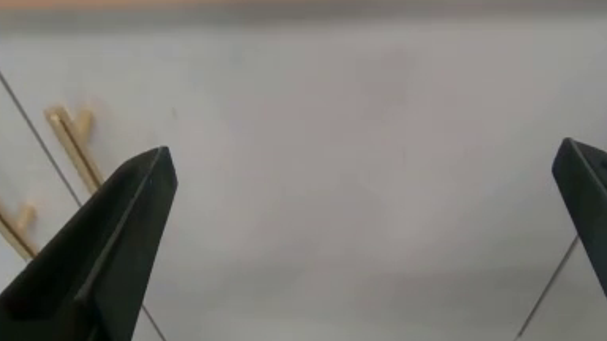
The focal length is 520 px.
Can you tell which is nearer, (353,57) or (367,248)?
(353,57)

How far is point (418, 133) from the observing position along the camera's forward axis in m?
0.332

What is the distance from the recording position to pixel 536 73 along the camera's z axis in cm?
29.3

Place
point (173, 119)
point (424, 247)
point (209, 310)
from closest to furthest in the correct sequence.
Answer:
point (173, 119)
point (424, 247)
point (209, 310)

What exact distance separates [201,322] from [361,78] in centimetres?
37.9

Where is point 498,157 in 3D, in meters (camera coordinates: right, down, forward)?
(0.137, -0.009, 0.351)

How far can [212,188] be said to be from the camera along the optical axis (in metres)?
0.378

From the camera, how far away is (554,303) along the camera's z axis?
21.11 inches

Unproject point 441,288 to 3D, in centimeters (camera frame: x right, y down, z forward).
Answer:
(14.0, 11.8, 50.5)

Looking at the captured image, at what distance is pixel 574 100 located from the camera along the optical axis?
0.310 m

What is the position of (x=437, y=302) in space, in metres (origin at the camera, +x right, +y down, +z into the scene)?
(0.142, 0.139, 0.531)

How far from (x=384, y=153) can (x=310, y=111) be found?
66 millimetres

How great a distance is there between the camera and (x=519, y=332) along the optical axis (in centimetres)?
59.3

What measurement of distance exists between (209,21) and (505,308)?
0.447 m

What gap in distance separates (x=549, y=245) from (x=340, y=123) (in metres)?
0.248

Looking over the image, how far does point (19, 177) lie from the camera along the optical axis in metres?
0.367

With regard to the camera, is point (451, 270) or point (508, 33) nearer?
point (508, 33)

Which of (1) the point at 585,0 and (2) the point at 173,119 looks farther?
(2) the point at 173,119

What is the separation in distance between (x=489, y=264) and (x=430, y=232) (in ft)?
0.287

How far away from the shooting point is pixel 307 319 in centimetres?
56.0

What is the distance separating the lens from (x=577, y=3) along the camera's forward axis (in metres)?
0.256

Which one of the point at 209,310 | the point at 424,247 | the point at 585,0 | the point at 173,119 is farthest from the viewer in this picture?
the point at 209,310

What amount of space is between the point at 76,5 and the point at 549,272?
1.489 ft
